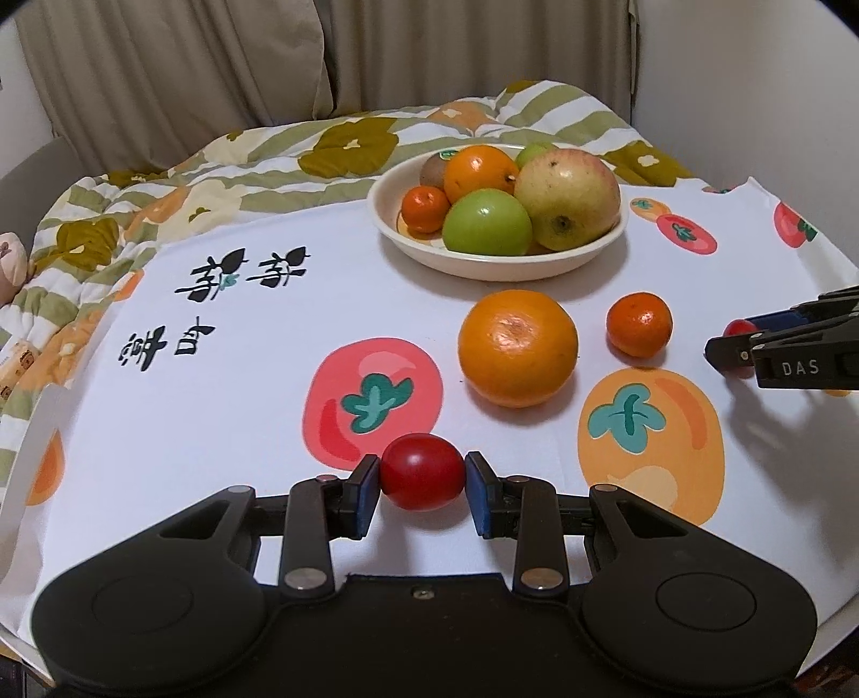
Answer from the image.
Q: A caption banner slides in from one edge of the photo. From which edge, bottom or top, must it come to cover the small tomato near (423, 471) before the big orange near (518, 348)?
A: bottom
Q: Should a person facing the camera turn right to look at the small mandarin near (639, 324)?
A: no
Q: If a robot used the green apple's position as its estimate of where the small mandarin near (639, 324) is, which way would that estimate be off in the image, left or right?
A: left
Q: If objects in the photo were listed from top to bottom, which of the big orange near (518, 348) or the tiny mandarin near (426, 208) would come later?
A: the big orange
